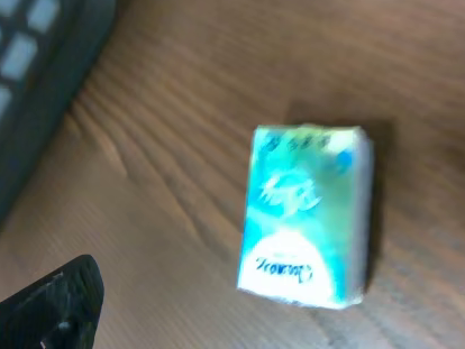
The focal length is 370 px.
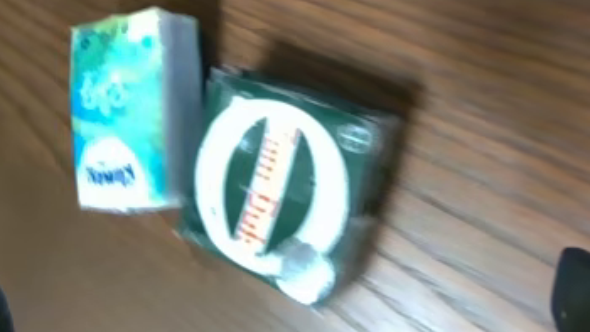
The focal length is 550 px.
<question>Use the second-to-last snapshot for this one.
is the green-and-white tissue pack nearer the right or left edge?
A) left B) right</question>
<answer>B</answer>
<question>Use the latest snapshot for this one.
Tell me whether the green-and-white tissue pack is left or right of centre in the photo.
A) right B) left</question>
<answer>B</answer>
